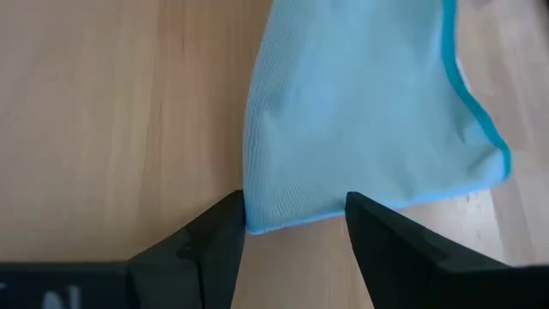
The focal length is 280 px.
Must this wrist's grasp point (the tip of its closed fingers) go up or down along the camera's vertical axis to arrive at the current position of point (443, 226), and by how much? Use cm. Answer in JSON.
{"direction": "down", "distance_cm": 2.5}

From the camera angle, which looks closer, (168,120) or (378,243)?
(378,243)

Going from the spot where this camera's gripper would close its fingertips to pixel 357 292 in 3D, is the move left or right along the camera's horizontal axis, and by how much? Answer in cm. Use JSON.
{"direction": "right", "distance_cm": 2.7}

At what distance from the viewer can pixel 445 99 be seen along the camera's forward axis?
0.635 feet

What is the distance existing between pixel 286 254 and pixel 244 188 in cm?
3.3

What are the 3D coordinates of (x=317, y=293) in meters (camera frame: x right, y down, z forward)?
(0.018, 0.058, 0.116)

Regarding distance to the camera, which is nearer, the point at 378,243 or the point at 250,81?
the point at 378,243

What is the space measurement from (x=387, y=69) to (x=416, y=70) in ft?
0.10

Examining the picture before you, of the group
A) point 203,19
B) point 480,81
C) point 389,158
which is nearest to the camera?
point 203,19

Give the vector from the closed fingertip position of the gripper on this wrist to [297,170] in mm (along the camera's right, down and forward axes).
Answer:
(-1, -11, 14)

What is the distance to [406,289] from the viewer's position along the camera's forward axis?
0.219ft

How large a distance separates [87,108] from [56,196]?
2.9cm

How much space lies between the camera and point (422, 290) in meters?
0.06

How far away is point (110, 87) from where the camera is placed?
0.314 feet

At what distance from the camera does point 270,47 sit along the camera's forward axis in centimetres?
13.2

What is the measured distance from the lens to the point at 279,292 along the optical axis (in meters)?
0.11

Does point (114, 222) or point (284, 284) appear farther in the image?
point (284, 284)

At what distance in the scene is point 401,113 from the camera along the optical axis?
0.555ft

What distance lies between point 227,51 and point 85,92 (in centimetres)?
5.7

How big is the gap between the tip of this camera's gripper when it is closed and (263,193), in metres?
0.02

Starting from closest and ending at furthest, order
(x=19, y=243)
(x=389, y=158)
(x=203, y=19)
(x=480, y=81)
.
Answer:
1. (x=19, y=243)
2. (x=203, y=19)
3. (x=389, y=158)
4. (x=480, y=81)

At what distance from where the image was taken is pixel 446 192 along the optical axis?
0.16 m

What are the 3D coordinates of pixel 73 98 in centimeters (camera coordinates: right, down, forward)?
(-6.5, -1.8, 9.0)

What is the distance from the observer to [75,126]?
8.8 centimetres

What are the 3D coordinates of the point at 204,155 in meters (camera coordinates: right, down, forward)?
(-0.027, 0.001, 0.106)

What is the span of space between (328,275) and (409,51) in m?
0.16

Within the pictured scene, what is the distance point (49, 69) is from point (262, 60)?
7.9 centimetres
